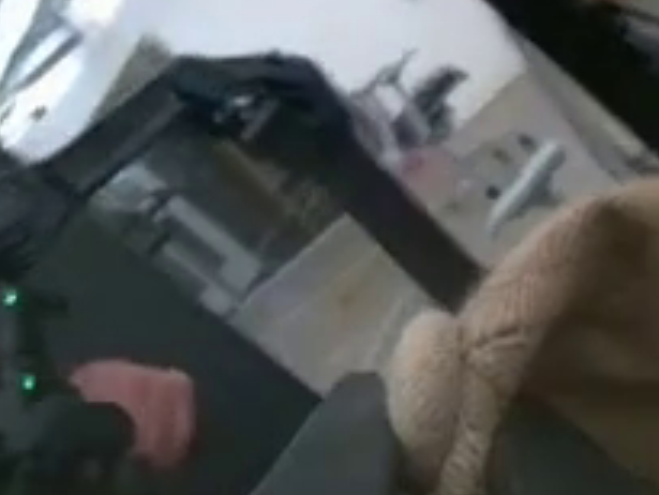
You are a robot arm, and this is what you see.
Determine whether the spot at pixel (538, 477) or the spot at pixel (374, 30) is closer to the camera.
The spot at pixel (538, 477).
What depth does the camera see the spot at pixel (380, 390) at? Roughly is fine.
0.1 metres.
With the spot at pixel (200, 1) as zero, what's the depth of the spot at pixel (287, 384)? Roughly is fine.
-2.6 metres.
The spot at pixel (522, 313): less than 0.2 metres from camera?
Yep.
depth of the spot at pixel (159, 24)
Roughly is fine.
5.1 metres.
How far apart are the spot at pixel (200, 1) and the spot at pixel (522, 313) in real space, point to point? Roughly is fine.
5.3 metres.
